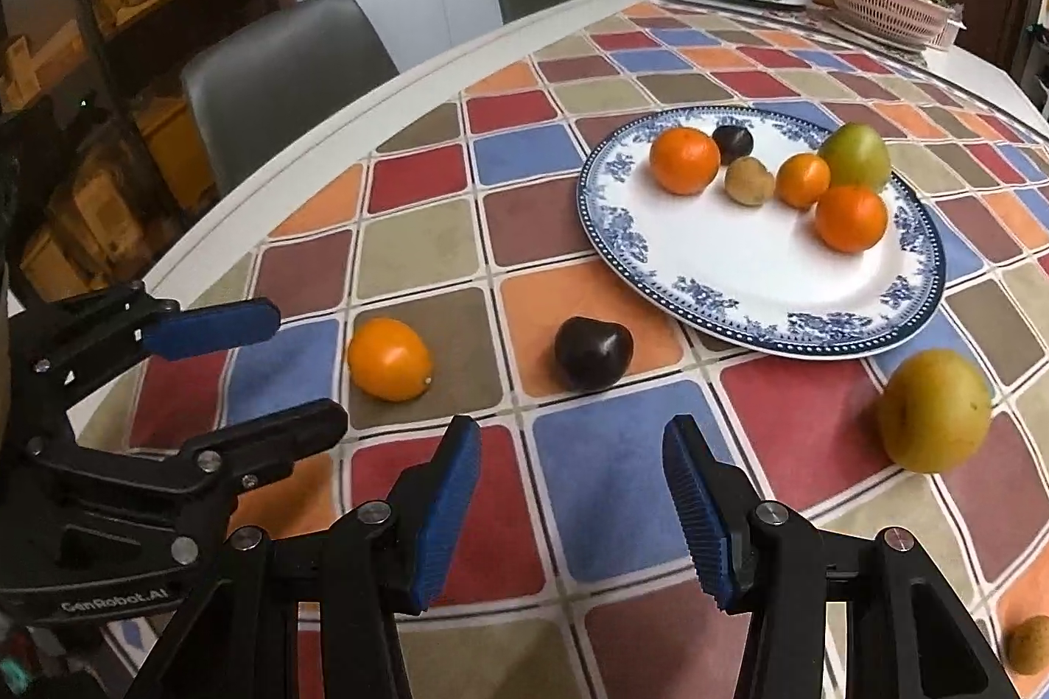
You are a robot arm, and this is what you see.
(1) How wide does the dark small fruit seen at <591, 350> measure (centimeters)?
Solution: 2.8
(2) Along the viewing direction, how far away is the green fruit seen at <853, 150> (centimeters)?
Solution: 21.6
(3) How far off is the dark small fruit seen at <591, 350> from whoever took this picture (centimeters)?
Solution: 16.4
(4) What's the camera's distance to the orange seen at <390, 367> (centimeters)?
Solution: 16.3
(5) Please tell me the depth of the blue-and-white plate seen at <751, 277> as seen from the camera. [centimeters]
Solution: 20.6
